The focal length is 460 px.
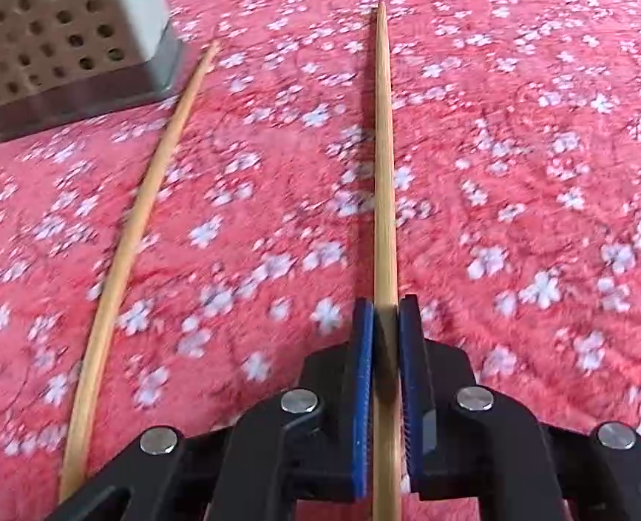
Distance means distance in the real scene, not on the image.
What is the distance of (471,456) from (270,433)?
3.3 centimetres

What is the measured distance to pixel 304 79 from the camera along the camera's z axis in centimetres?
20.7

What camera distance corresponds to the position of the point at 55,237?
0.574ft

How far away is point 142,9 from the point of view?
18.8cm

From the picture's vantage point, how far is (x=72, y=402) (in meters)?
0.13

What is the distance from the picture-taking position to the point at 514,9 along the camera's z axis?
0.739 feet

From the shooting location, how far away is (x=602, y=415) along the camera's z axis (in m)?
0.11

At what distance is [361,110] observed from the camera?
189mm

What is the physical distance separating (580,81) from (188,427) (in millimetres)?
221

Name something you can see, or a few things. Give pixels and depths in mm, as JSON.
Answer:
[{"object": "single chopstick", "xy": [384, 175], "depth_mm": 162}]

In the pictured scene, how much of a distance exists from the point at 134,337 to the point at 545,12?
0.27 meters

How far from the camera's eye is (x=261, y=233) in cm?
16.1

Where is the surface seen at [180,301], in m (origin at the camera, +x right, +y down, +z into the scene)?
(-0.048, 0.015, 0.151)

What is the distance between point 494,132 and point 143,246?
0.15 meters

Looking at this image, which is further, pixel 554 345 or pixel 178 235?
pixel 178 235

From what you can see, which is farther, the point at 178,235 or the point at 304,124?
the point at 304,124

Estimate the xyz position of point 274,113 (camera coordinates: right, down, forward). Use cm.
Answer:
(-2.2, -6.5, 19.7)
